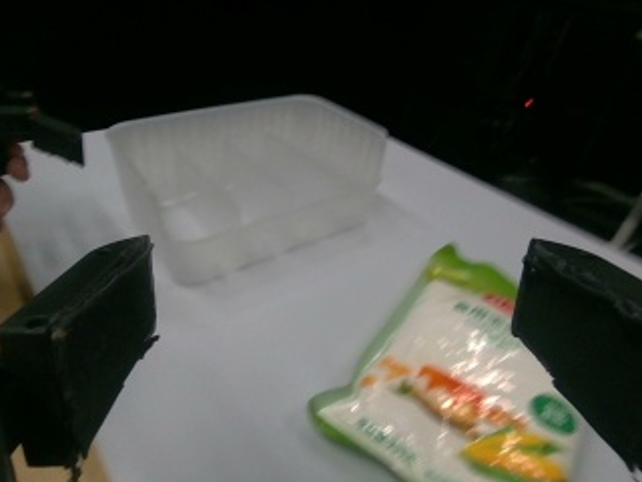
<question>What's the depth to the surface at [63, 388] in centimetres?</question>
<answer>5.9 cm</answer>
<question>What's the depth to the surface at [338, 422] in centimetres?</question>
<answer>25.6 cm</answer>
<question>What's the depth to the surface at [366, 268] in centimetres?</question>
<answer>40.2 cm</answer>
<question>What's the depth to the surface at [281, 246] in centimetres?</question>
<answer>39.2 cm</answer>
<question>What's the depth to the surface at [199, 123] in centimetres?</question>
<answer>43.0 cm</answer>
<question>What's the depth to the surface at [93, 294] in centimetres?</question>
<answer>6.6 cm</answer>
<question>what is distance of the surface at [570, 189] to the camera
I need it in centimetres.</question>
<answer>201.0 cm</answer>
